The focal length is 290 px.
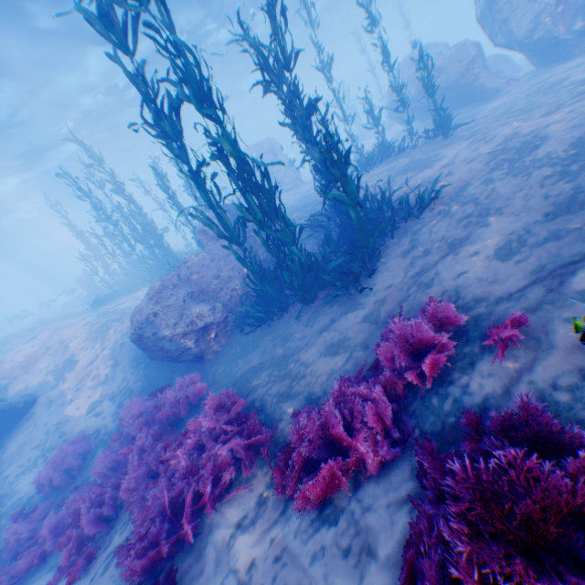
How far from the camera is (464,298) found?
3963 millimetres

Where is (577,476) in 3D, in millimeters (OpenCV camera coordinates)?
(1488, 962, 1528)

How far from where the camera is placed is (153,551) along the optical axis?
331 cm

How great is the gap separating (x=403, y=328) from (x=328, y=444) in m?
1.64

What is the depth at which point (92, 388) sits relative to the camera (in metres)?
10.1

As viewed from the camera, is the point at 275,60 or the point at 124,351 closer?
the point at 275,60

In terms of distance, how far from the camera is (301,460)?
11.0 ft

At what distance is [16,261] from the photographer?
2505 inches

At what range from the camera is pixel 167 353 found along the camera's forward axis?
28.7 ft

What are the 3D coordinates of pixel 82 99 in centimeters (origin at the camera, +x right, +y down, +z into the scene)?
(-1522, -1402, 2122)

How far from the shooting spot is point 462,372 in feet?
10.2

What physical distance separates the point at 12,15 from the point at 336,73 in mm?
64391

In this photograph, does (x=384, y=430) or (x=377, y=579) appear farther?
(x=384, y=430)

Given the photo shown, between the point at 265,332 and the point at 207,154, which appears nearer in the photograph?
the point at 265,332

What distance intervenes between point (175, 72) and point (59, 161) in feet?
107

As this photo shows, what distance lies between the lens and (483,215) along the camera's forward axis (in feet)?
17.1

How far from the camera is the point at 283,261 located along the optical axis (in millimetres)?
6891

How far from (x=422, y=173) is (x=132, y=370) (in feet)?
36.7

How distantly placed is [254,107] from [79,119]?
34.6 meters

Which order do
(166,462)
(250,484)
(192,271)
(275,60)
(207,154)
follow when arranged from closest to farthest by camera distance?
(250,484) → (166,462) → (275,60) → (192,271) → (207,154)

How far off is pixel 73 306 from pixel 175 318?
28.9 meters

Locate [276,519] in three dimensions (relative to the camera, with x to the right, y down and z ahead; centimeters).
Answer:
(-18, 251, 323)

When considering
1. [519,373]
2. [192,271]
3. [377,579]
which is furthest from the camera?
[192,271]
